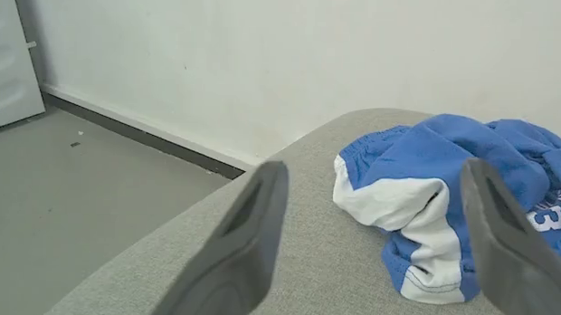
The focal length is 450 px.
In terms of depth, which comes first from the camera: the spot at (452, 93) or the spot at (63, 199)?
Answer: The spot at (452, 93).
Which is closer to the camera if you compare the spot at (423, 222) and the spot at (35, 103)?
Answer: The spot at (423, 222).
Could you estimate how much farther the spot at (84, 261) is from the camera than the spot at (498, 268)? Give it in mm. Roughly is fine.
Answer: About 879 millimetres.
